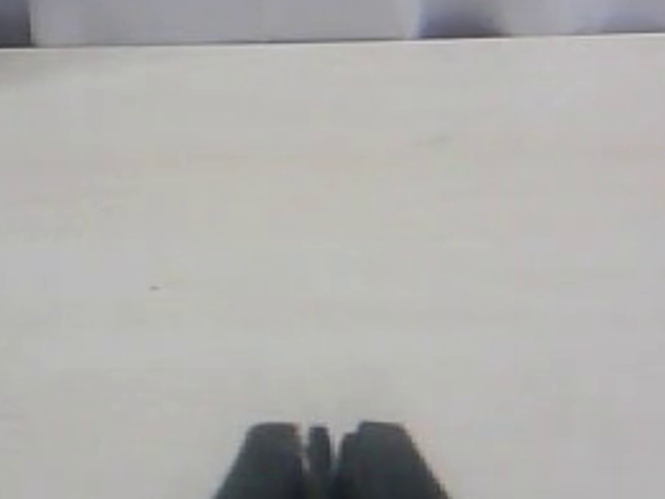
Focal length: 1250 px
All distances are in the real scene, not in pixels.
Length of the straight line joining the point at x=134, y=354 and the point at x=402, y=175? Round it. 7 inches
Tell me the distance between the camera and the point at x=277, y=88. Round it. 28 inches
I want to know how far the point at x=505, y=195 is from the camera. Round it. 23 inches
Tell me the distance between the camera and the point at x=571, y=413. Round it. 18 inches
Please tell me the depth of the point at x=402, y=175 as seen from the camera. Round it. 24 inches
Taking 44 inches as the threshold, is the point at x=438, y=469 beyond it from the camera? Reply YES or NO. NO
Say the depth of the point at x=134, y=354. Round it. 20 inches
